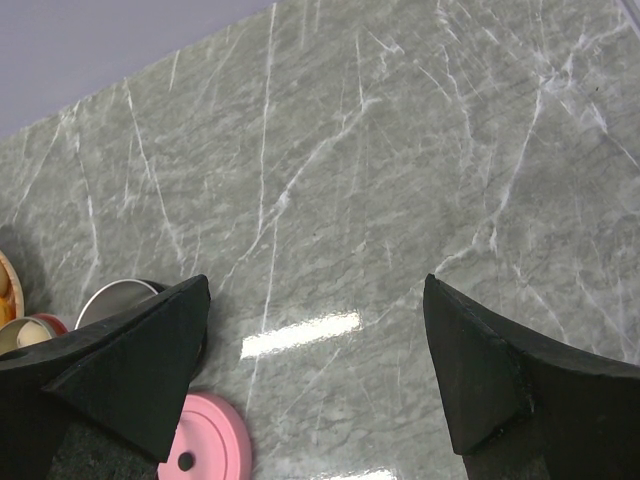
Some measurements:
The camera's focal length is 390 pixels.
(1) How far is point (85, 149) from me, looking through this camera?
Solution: From the lens, point (85, 149) is about 55.1 cm away.
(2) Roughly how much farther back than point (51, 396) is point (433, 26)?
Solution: Measured from the camera, point (433, 26) sits behind point (51, 396) by 35.8 cm.
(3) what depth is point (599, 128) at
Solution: Point (599, 128) appears at a camera distance of 34.7 cm.
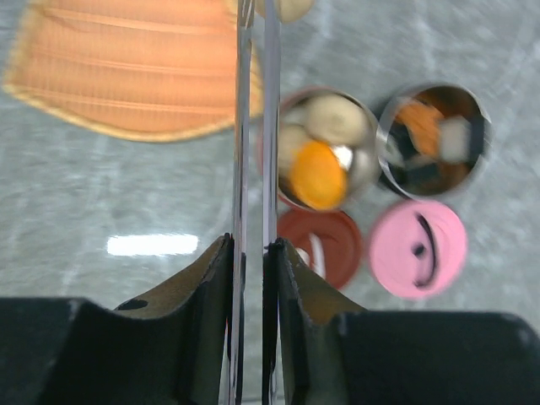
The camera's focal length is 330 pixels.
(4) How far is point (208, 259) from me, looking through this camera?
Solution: From the lens, point (208, 259) is about 11.2 cm away.
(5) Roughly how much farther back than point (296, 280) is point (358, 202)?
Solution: Measured from the camera, point (358, 202) sits behind point (296, 280) by 29.8 cm.
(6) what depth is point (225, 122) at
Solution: Point (225, 122) appears at a camera distance of 32.6 cm.
